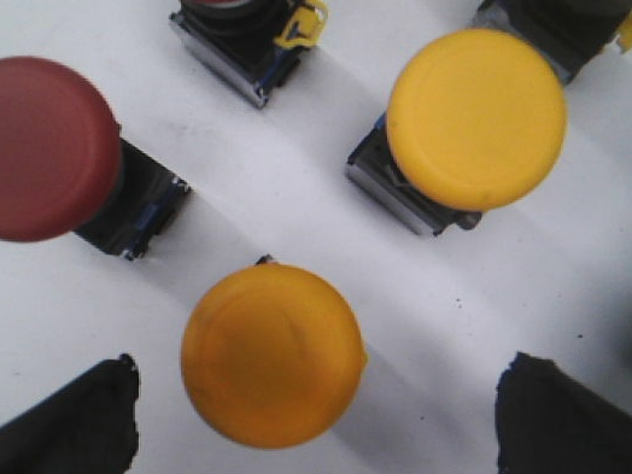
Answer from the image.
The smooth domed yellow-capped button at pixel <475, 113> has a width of 0.038 m.
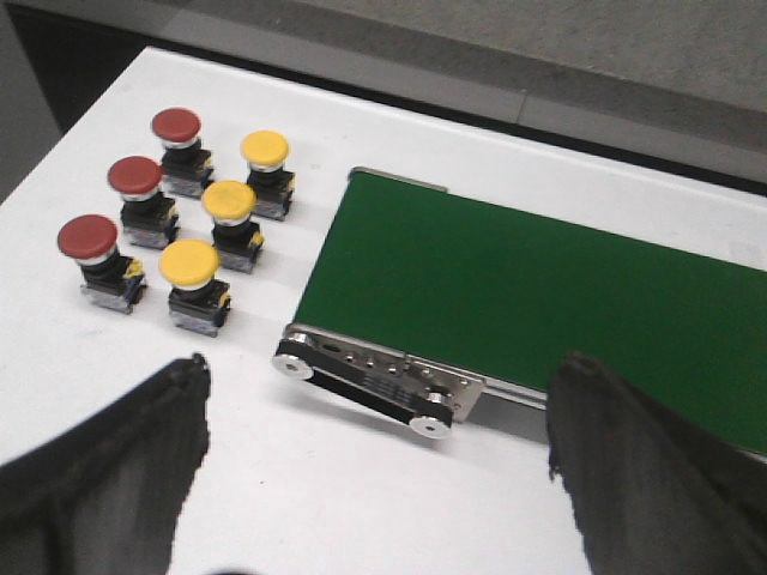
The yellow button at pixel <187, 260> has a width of 0.037 m.
